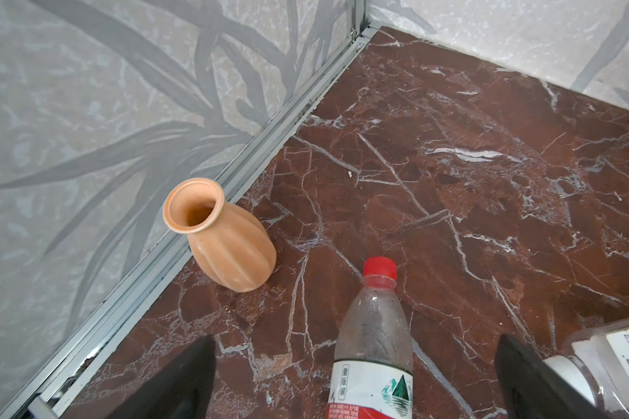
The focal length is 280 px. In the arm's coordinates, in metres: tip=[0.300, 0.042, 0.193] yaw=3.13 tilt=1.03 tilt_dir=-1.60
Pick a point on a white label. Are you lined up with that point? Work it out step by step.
White label: at (370, 385)
Spot straight below the gripper: (346, 372)
Offset right in the image ≈ 0.016 m
Offset up in the image ≈ -0.008 m
Image right, in the arm's axes = (cos(yaw), sin(yaw)) = (cos(3.13), sin(3.13)) = (-1.000, 0.012)
Image up, in the arm's axes = (-sin(yaw), cos(yaw)) = (-0.012, -1.000)
Move = offset right * image right + offset up * image up = 0.016 * (-1.000, 0.012) + (-0.008) * (-0.012, -1.000) = (-0.016, 0.008) m
Goal = tip + move = (0.300, 0.042) + (-0.016, 0.008) = (0.284, 0.050) m
Length of the move = sqrt((-0.016)^2 + 0.008^2) = 0.018 m
Lined up (within 0.02 m)? 0.018 < 0.02, so yes
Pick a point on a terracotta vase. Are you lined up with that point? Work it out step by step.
Terracotta vase: at (227, 238)
Spot straight below the gripper: (346, 372)
Offset right in the image ≈ -0.087 m
Offset up in the image ≈ 0.077 m
Image right, in the arm's axes = (cos(yaw), sin(yaw)) = (cos(3.13), sin(3.13)) = (-1.000, 0.012)
Image up, in the arm's axes = (-sin(yaw), cos(yaw)) = (-0.012, -1.000)
Move = offset right * image right + offset up * image up = -0.087 * (-1.000, 0.012) + 0.077 * (-0.012, -1.000) = (0.086, -0.078) m
Goal = tip + move = (0.300, 0.042) + (0.086, -0.078) = (0.386, -0.036) m
Length of the move = sqrt(0.086^2 + (-0.078)^2) = 0.116 m
Lined up (within 0.02 m)? 0.116 >= 0.02, so no
